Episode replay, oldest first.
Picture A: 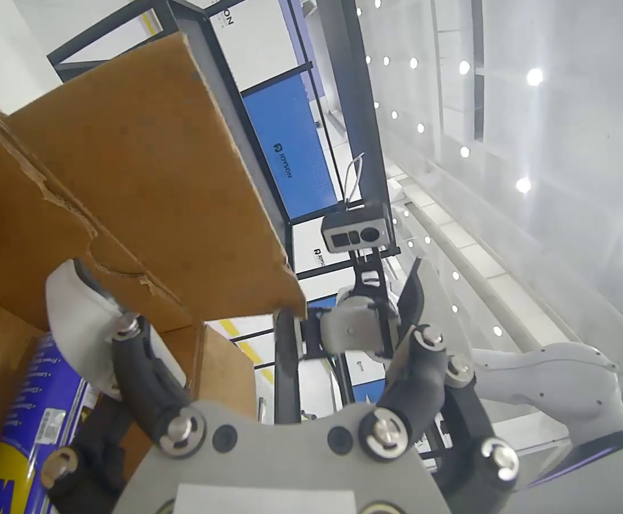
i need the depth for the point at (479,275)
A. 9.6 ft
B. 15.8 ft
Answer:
B
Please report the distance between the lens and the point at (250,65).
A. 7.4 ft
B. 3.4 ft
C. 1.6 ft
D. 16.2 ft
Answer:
A
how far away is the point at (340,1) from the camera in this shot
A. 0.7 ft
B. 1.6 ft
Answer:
B
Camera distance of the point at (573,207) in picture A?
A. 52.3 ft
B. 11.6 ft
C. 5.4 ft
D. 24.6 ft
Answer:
B
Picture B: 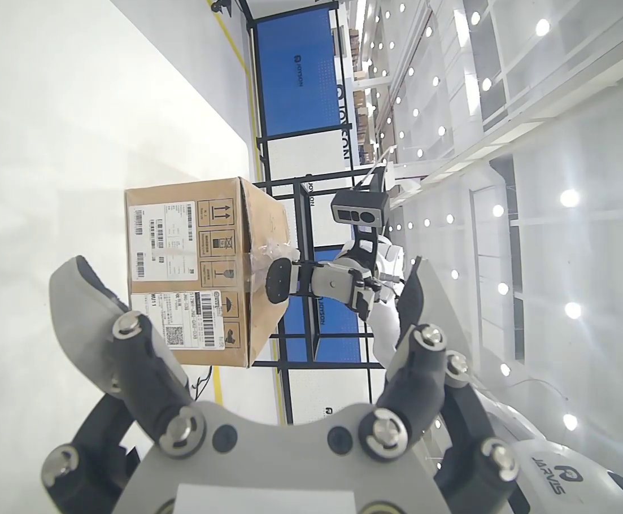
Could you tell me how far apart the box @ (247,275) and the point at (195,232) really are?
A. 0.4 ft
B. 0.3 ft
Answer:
B
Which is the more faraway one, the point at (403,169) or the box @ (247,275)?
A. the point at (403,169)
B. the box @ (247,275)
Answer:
A
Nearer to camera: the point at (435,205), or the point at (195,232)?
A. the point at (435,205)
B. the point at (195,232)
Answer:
B
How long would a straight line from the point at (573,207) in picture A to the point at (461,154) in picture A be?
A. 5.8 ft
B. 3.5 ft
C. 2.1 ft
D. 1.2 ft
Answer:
A
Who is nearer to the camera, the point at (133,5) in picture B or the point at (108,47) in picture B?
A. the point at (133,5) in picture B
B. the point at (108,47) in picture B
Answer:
B
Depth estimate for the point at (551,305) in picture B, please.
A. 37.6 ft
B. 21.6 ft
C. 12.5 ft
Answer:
C
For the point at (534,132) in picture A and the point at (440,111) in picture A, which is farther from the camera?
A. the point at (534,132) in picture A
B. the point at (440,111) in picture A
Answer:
B
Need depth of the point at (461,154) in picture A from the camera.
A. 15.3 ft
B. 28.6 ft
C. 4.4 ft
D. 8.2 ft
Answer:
A
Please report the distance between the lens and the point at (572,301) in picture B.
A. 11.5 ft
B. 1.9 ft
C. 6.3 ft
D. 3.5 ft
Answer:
A
